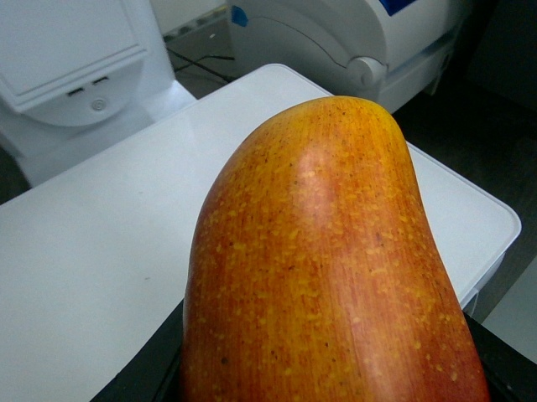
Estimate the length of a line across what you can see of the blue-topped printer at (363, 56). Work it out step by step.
True span ≈ 26.5 cm
Opposite edges: (235, 56), (450, 56)
Span in pixels = 450 - 235 = 215 px
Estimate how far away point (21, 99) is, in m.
0.26
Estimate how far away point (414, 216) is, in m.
0.07
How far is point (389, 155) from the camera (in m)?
0.07
